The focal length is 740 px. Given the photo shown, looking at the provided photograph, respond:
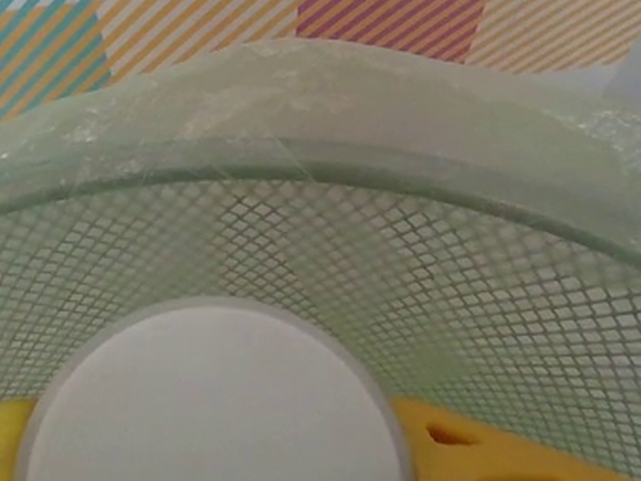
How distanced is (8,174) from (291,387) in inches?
2.67

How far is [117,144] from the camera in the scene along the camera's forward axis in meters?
0.117

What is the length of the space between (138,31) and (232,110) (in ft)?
0.712

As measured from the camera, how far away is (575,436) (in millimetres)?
164

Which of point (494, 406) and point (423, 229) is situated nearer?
point (423, 229)

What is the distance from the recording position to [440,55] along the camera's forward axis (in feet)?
1.223

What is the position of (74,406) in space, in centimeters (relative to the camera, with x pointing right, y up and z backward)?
(-2.4, -1.6, -7.1)

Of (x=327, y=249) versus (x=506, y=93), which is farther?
(x=327, y=249)

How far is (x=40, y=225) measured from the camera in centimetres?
12.6

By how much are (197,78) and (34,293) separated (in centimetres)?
5.6

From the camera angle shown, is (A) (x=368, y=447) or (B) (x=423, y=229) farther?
(B) (x=423, y=229)

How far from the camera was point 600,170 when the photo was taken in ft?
0.380

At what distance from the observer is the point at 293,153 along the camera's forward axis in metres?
0.124

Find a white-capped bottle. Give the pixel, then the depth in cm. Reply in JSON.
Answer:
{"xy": [217, 470], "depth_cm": 7.0}

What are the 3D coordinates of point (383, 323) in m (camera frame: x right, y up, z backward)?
(0.013, -0.017, -0.163)

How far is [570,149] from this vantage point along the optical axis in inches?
4.52

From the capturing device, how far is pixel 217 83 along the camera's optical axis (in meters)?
0.115
